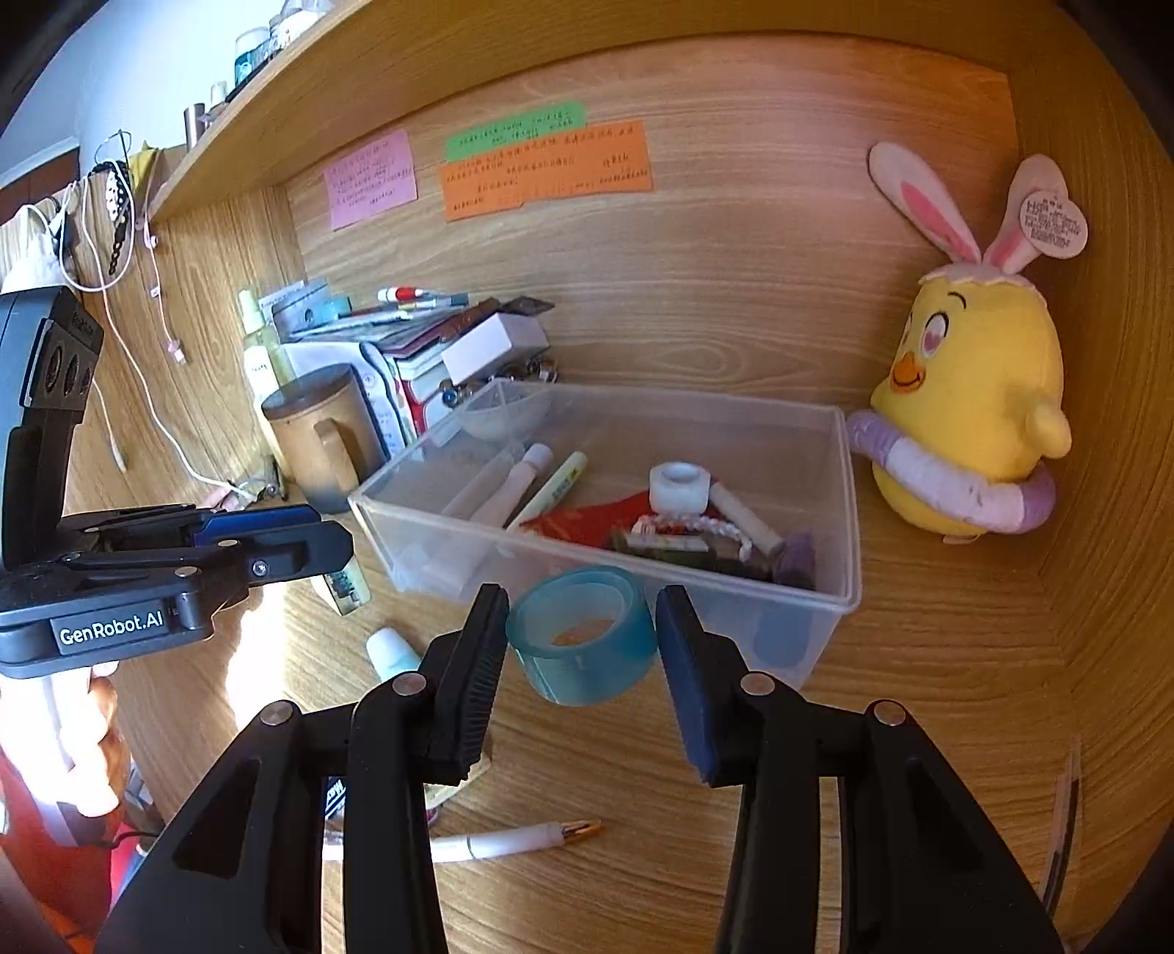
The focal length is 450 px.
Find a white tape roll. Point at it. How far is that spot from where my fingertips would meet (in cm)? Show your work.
Where the fingertips would meet: at (582, 611), depth ≈ 12.9 cm
White tape roll: at (679, 488), depth ≈ 28.1 cm
Ahead = object depth − fingertip depth = 28.1 − 12.9 = 15.2 cm
Right of the fingertips ≈ 6.2 cm
Down from the fingertips ≈ -3.5 cm
Total distance = √(ahead² + right² + down²) = √(15.2² + 6.2² + (-3.5)²) = 16.8 cm
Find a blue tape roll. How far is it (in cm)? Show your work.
Position in the image: (585, 674)
Edges: (520, 659), (649, 614)
Size in pixels = √((649 − 520)² + (659 − 614)²) = 137 px
True size ≈ 3.5 cm
Depth = focal length × true size / size in pixels = 450 × 3.5 / 137 = 11.5 cm
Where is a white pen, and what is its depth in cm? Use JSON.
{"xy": [483, 846], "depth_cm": 13.8}
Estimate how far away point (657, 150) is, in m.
0.29
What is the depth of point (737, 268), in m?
0.32
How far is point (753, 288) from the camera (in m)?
0.33
